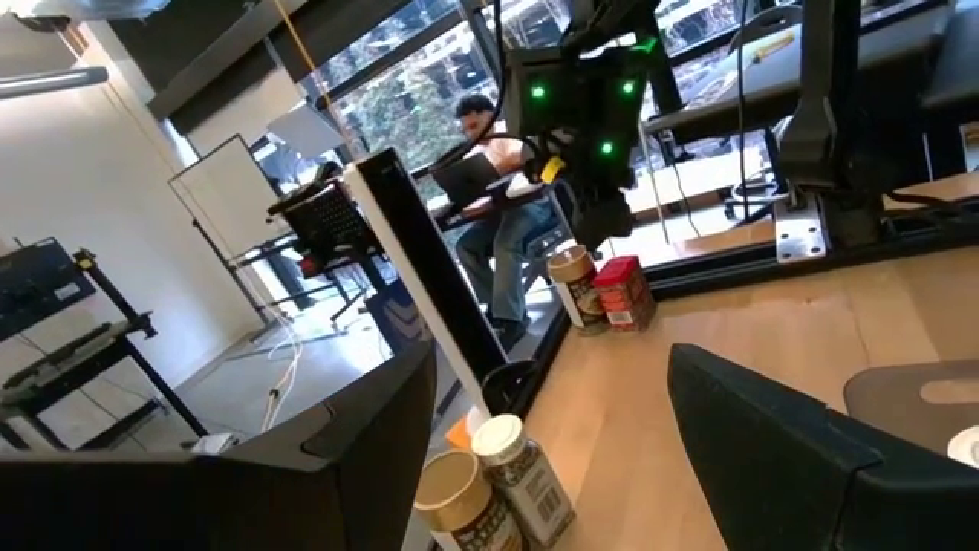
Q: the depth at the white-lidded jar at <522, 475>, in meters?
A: Approx. 0.387 m
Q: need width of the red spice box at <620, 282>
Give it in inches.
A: Approx. 2.5 in
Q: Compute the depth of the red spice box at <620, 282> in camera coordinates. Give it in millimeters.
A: Approx. 609 mm
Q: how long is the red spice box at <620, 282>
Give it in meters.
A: Approx. 0.093 m
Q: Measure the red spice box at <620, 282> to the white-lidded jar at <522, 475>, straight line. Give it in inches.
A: Approx. 11.8 in
